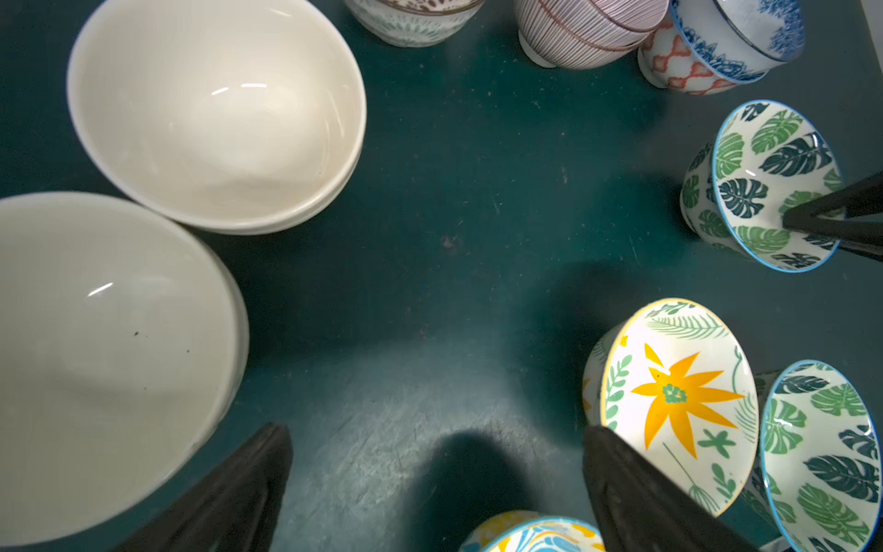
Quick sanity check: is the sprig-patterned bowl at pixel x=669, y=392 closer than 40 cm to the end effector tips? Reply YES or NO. YES
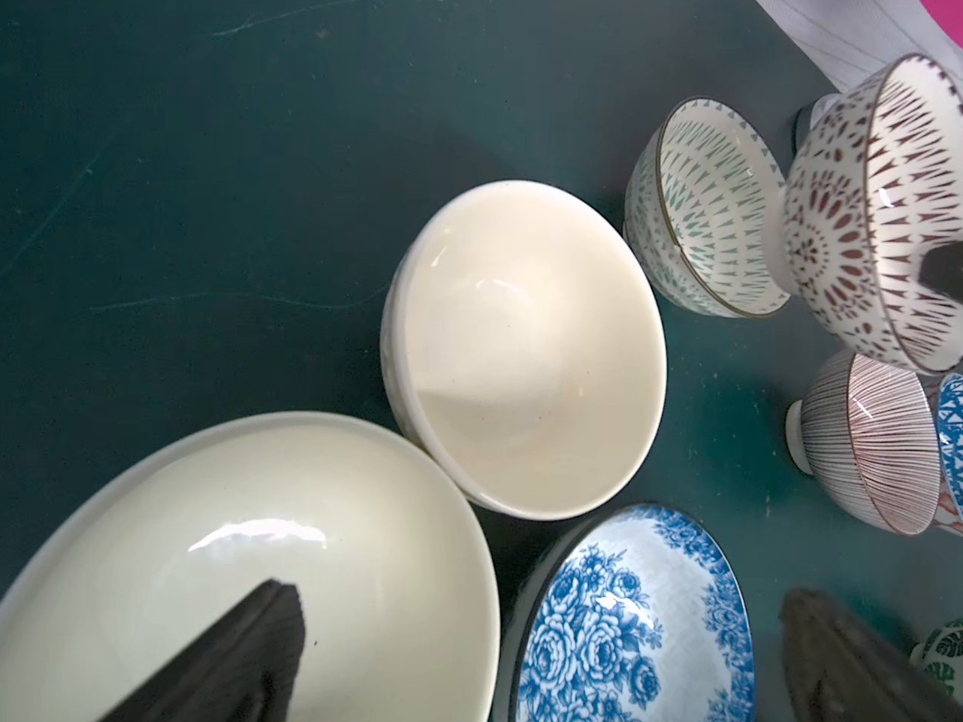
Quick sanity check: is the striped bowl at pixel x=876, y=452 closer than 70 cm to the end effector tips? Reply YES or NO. YES
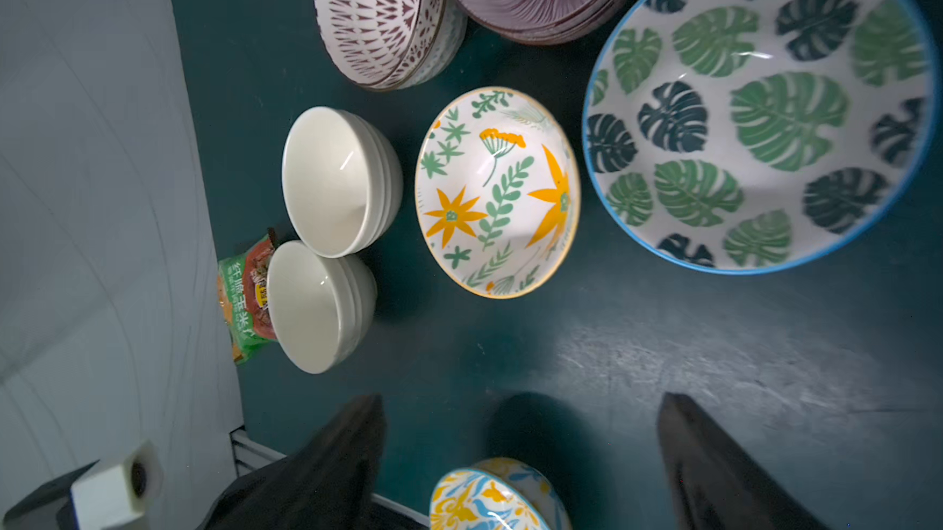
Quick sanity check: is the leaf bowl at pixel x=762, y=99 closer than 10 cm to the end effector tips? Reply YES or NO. NO
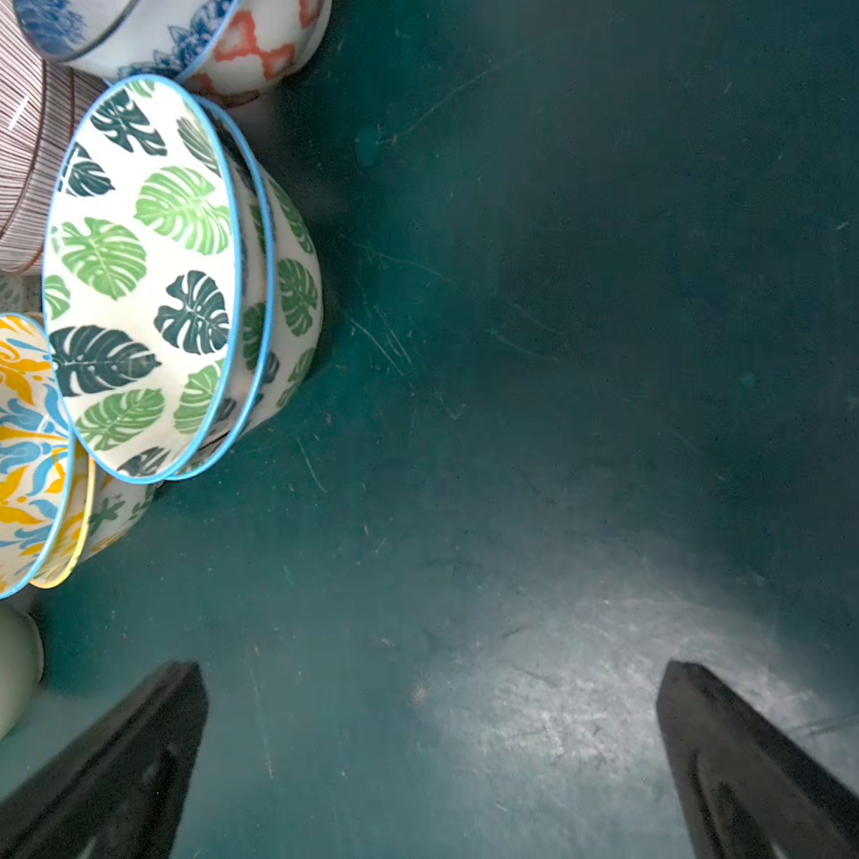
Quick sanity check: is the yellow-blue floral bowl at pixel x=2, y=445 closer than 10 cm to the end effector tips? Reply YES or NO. NO
